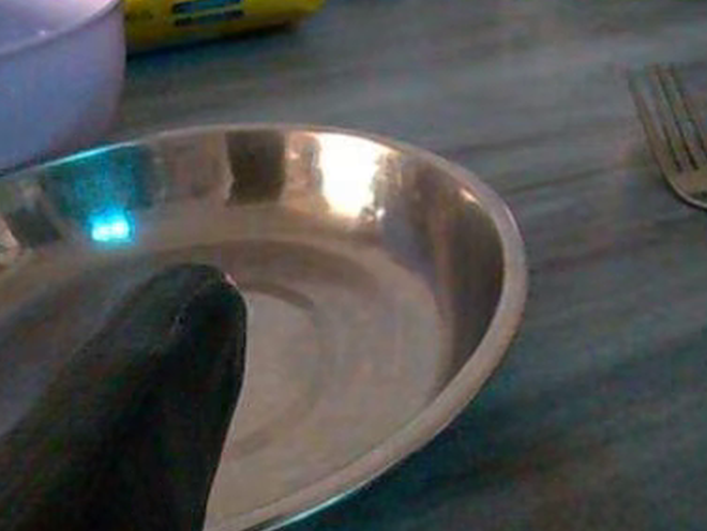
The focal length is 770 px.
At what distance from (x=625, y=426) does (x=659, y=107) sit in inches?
7.17

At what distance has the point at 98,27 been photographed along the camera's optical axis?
0.238 meters

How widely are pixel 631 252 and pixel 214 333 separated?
15.5 cm

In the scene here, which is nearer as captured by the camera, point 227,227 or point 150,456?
point 150,456

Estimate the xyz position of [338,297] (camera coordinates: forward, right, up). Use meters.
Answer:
(0.199, -0.003, -0.008)

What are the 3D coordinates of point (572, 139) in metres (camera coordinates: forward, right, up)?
(0.278, 0.083, 0.047)

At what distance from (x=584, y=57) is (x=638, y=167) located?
4.84 inches

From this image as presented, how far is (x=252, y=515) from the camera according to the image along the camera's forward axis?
0.114 metres

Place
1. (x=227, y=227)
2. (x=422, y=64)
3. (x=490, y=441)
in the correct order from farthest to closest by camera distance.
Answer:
1. (x=422, y=64)
2. (x=227, y=227)
3. (x=490, y=441)

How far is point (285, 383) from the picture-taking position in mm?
178

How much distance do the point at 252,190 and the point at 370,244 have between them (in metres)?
0.044

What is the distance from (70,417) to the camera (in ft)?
0.228

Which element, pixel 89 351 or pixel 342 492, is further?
pixel 342 492

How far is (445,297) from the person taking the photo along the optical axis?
18.5cm

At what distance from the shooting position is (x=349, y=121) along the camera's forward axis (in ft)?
1.024

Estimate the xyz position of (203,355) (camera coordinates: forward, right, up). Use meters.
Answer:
(0.088, -0.017, -0.010)

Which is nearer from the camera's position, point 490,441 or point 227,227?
point 490,441

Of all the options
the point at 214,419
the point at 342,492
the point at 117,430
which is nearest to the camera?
the point at 117,430

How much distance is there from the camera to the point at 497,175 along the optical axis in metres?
0.260

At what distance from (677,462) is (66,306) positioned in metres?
0.156

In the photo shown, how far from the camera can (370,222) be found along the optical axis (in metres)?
0.213

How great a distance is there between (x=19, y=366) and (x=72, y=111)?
0.271ft

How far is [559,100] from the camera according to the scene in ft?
1.028
